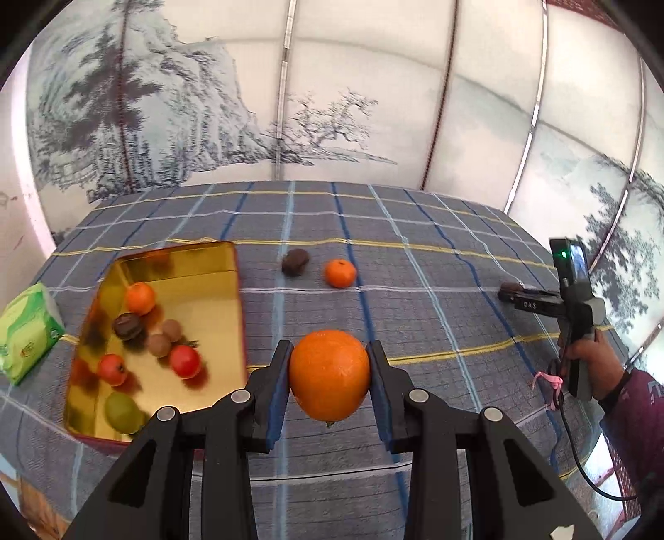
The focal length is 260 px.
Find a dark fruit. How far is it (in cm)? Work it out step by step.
Pixel: (294, 263)
Edge pixels: (295, 248), (295, 276)
Size in pixels = 276 − 248 = 28 px
Physical size ≈ 3.7 cm
Distance from the camera = focal length × physical size ÷ size in pixels = 260 × 3.7 ÷ 28 = 34.4 cm
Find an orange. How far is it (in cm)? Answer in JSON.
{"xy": [328, 368], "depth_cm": 9.0}
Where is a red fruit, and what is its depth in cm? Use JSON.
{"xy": [185, 360], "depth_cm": 19.1}
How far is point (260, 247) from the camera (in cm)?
37.8
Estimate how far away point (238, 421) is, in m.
0.062
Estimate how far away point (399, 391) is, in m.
0.077
